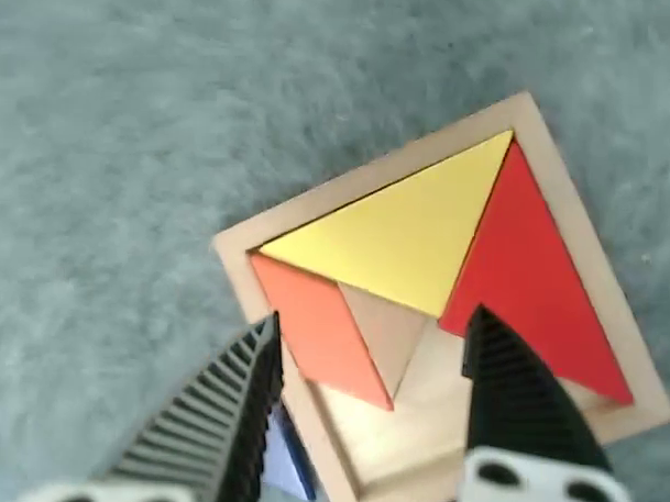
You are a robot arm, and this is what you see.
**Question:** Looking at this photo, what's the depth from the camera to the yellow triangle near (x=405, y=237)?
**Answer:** 16.8 cm.

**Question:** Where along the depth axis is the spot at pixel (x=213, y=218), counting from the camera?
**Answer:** 18.4 cm.

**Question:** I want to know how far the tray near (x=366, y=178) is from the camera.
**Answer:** 16.8 cm.

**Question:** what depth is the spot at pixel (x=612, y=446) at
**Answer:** 17.3 cm.

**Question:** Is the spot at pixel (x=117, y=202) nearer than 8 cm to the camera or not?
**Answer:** Nope.

